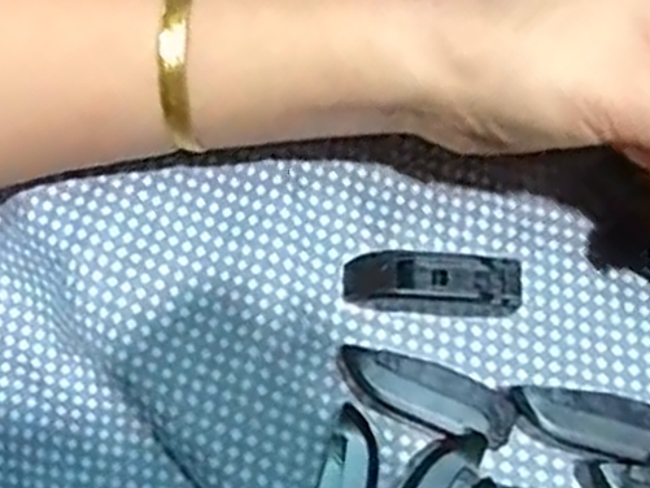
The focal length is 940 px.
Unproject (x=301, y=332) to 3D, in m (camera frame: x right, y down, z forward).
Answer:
(-0.008, 0.028, 0.304)

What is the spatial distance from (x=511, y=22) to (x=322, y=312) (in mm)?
115

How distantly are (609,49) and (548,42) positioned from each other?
15 millimetres

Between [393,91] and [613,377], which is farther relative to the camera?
[613,377]

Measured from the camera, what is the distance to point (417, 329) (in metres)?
0.31

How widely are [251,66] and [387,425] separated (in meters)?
0.12

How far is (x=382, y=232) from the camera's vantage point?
32.2 cm

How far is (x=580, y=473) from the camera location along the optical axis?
295 mm

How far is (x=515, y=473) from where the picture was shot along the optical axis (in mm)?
296

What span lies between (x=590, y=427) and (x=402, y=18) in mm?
136

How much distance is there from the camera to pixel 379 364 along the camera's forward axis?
0.29 metres

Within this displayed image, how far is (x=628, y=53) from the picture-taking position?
23.3 centimetres

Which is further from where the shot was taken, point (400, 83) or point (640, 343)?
point (640, 343)

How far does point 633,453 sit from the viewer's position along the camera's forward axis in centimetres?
28.7

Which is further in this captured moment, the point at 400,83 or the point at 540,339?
the point at 540,339

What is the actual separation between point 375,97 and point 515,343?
10.1cm

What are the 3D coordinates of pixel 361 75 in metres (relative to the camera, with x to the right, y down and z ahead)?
(0.010, -0.046, 0.256)

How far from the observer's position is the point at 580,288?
0.32m

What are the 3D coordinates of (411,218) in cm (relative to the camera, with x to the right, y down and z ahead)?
(3.0, -0.9, 32.5)

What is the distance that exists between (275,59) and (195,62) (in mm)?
24

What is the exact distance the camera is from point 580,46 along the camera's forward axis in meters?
0.23
